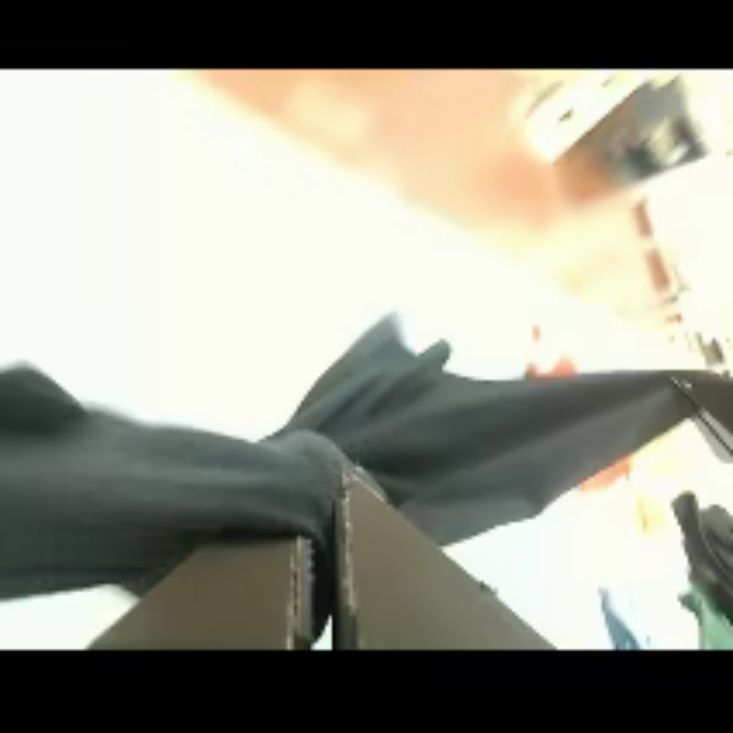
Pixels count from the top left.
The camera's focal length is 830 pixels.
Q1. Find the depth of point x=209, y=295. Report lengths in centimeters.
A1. 69.8

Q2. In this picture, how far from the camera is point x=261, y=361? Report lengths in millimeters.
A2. 721

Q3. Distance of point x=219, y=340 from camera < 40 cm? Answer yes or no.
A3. No.

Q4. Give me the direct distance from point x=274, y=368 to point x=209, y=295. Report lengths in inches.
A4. 3.5

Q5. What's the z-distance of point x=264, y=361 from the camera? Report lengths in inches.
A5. 28.6

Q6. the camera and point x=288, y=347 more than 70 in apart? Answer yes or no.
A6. No.

